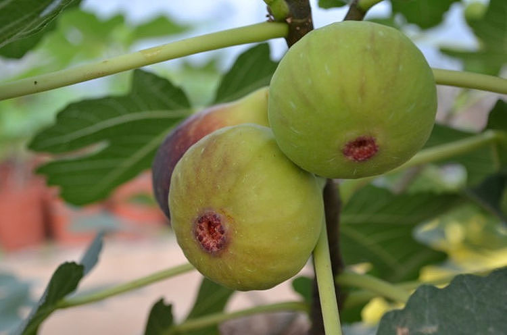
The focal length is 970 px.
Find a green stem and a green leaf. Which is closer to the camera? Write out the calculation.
Green stem: at (426, 159), depth ~ 37.4 cm
Green leaf: at (110, 138), depth ~ 42.0 cm
Comparison: 37.4 < 42.0
Closer to the camera: green stem
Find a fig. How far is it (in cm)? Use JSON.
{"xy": [351, 100], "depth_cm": 26.3}
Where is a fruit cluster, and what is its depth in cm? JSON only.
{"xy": [291, 157], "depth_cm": 27.8}
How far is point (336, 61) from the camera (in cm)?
26.5
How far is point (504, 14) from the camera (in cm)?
43.5
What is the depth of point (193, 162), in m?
0.286
